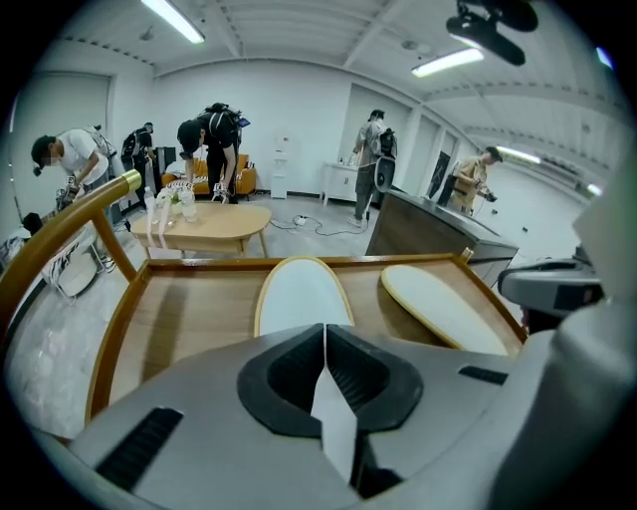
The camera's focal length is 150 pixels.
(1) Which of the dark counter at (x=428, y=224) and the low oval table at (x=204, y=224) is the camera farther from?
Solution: Looks like the low oval table.
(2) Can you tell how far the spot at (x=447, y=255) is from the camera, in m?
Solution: Maybe 0.318 m.
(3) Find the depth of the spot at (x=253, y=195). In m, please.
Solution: Close to 2.577 m.
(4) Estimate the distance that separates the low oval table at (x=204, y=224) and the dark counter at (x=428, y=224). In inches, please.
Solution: Looks like 40.9 in.
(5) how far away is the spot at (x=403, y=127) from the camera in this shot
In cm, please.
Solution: 253.9 cm, roughly.
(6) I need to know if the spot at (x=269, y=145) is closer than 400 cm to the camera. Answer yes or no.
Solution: yes
